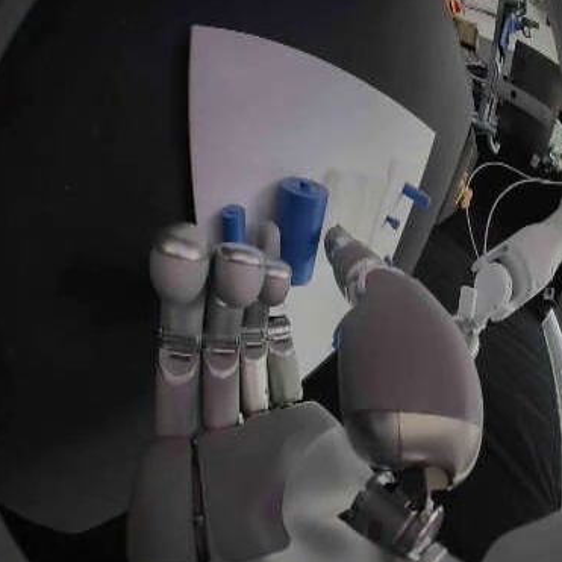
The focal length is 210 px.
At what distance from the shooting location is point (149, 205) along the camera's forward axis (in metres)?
0.097

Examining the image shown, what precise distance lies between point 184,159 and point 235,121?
0.032m

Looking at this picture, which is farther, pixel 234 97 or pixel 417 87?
pixel 417 87

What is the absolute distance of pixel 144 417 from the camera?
0.531ft

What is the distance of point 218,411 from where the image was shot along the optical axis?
0.269 ft

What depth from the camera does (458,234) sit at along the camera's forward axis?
86.55 inches

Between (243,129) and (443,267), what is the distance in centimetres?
231.2

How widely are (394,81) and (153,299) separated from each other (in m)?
0.262

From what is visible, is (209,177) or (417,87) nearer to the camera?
(209,177)

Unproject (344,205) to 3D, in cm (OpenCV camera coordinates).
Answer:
(6.2, -6.1, 19.2)

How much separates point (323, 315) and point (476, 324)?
303 mm

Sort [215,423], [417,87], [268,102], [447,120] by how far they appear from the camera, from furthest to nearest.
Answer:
1. [447,120]
2. [417,87]
3. [268,102]
4. [215,423]

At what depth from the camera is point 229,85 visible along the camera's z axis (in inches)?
3.43

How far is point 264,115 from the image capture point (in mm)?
107

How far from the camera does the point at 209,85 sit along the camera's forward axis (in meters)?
0.082

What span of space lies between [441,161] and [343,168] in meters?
0.384

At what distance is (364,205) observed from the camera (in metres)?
0.214

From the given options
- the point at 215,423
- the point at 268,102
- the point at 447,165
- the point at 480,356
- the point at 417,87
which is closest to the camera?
the point at 215,423

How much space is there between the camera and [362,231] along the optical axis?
0.240 meters

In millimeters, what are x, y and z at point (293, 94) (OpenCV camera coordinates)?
(6, -93, 109)

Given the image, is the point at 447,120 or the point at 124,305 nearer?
the point at 124,305

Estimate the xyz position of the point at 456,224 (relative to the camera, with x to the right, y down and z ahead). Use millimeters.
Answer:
(2589, -697, 2307)

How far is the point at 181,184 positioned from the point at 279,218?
2.49 inches
